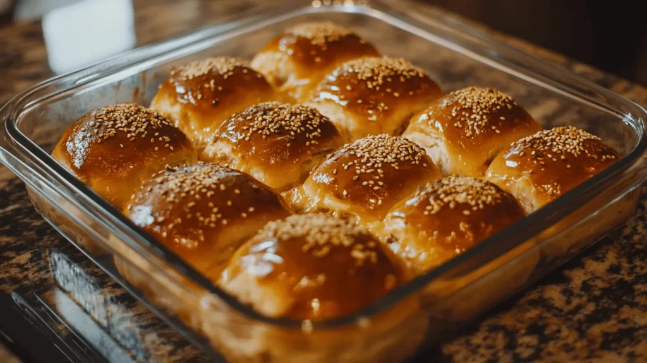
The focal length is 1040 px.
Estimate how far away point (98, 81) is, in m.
0.568
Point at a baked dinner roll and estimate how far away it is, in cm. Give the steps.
Pixel: (312, 269)
Endpoints: (222, 273), (401, 265)
Apparent span = √((401 − 222)² + (273 − 265)²) = 179 px
True span ≈ 7.0 cm
Distance = focal length × true span ÷ apparent span = 1040 × 7.0 ÷ 179 = 40.7 cm
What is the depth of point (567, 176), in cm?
47.5
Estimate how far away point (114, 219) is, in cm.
42.7
